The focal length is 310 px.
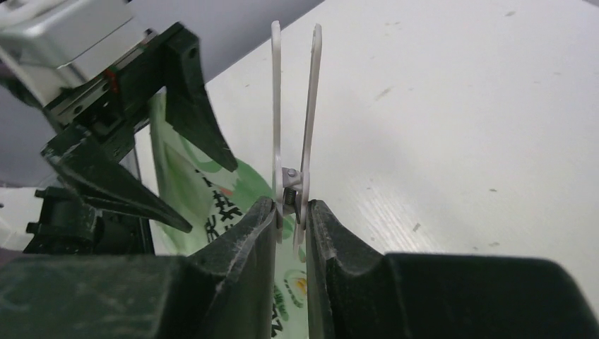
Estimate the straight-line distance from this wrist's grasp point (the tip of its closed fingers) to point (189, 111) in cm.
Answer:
12.8

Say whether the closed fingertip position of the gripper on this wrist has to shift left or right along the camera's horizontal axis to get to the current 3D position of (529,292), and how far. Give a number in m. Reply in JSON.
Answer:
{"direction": "right", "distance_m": 0.027}

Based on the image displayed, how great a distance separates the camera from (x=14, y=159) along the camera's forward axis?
0.615 metres

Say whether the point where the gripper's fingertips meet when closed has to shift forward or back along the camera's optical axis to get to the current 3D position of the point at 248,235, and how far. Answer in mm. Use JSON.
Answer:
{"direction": "back", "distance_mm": 53}

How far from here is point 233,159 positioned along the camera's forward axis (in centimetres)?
26.0

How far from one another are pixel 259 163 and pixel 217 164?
208 millimetres

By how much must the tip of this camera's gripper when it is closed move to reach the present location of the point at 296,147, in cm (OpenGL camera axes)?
(0.1, 5.0, -31.2)

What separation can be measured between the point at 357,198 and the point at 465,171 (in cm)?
13.1

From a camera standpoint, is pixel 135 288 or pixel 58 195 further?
pixel 58 195

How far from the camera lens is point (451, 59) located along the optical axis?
0.429 m

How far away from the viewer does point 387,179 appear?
38.7 cm

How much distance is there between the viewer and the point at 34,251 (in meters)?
0.372

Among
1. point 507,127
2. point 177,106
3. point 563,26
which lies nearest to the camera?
point 177,106

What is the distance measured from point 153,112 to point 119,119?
3.2cm

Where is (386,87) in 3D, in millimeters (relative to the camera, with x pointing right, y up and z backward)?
(132, 118, -448)

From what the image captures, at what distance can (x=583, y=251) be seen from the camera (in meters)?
0.286

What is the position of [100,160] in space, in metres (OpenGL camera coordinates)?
(-0.113, 0.004, -0.174)

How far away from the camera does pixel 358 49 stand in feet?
1.644

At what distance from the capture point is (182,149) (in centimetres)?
25.8

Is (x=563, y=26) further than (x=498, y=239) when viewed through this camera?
Yes

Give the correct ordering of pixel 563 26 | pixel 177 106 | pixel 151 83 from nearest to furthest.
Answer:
pixel 151 83, pixel 177 106, pixel 563 26

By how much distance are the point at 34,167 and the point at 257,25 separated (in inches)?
22.22

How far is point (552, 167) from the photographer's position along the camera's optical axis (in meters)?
0.325

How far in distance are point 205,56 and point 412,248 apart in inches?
20.99

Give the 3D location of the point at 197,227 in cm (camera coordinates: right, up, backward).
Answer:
(-8.2, -4.9, -25.1)

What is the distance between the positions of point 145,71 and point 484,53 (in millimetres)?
427
